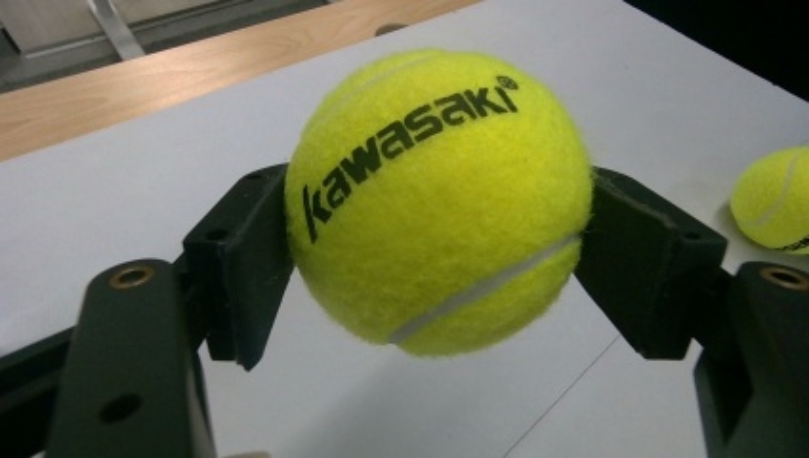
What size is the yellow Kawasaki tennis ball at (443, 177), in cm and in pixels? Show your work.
True size ≈ 5.2 cm
Edge pixels: (396, 345), (478, 55)
Size in pixels = sqrt((478 - 396)^2 + (345 - 55)^2) = 301 px
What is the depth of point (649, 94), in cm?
36.6
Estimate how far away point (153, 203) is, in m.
0.24
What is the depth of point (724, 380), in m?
0.07
